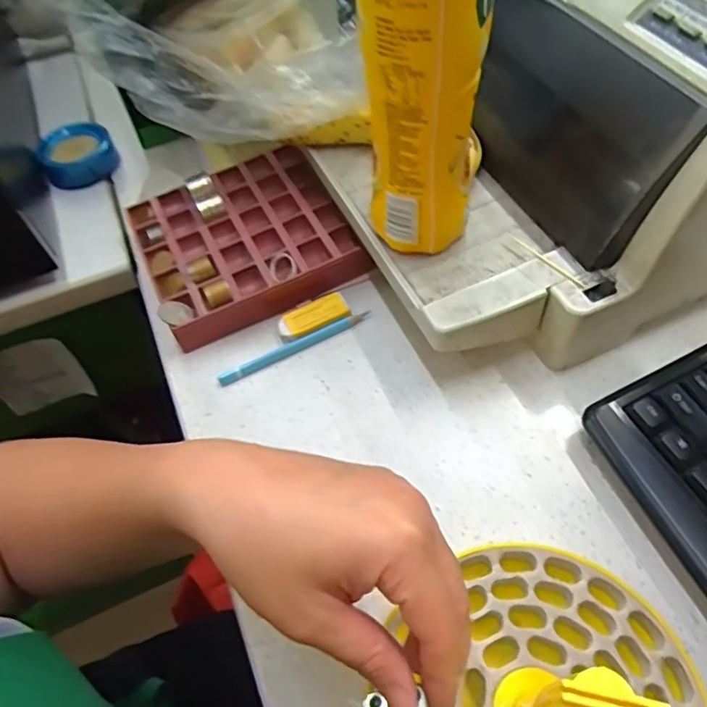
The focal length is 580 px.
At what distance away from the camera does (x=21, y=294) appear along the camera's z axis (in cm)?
44.3

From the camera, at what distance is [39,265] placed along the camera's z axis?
445mm

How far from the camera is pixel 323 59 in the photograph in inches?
16.44

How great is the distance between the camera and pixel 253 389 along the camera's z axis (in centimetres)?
39.1

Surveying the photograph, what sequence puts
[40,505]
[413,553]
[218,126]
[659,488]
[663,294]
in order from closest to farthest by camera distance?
[413,553] < [40,505] < [659,488] < [663,294] < [218,126]

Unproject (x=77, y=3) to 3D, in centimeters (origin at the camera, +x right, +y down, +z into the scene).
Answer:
(-17.6, -22.2, 36.7)

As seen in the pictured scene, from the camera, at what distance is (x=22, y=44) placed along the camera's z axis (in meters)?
0.540

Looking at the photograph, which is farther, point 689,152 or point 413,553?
point 689,152

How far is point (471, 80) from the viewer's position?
0.970ft

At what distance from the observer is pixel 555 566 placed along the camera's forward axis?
0.973 feet

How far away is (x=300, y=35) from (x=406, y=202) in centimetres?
19.8

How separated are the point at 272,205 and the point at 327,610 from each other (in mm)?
328

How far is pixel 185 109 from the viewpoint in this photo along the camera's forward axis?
0.409 metres

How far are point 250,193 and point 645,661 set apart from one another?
0.396 m

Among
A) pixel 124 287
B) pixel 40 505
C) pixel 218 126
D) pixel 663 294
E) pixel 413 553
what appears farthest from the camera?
pixel 124 287

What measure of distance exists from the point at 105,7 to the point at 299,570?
1.230ft

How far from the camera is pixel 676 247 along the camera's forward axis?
12.88 inches

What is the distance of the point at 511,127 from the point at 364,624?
1.119ft

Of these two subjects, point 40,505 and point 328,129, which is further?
point 328,129

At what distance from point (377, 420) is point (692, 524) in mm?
183

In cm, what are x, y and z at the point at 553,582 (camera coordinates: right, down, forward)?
(10.1, 11.6, 29.2)

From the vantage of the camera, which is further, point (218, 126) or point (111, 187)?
point (111, 187)

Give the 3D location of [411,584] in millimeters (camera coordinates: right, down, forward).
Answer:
(20, 77, 193)
